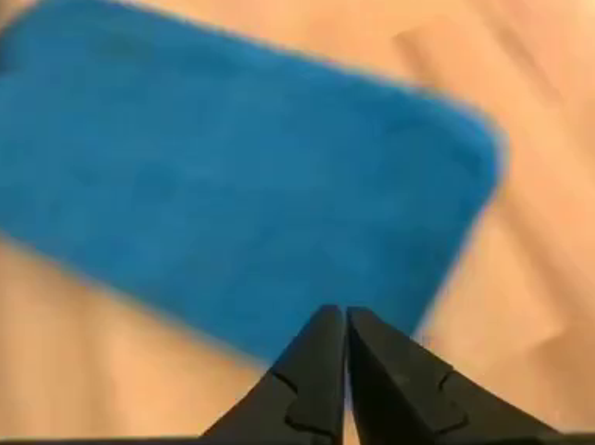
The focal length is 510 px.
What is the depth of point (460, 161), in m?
0.217
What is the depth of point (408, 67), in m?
0.238
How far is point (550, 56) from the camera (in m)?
0.225
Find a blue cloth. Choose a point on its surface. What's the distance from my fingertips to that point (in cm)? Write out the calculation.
Where the fingertips would meet: pixel (355, 329), depth: about 10.9 cm
Blue cloth: pixel (256, 185), depth: about 23.2 cm
Ahead = object depth - fingertip depth = 23.2 - 10.9 = 12.3 cm
Right of the fingertips: about -3.4 cm
Down from the fingertips: about -4.5 cm
Total distance = sqrt(ahead^2 + right^2 + down^2) = sqrt(12.3^2 + (-3.4)^2 + (-4.5)^2) = 13.5 cm
